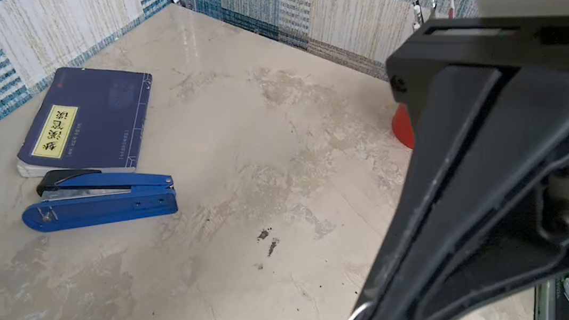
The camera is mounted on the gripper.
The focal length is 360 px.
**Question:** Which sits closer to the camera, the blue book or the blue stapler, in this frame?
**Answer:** blue stapler

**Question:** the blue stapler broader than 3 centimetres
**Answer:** Yes.

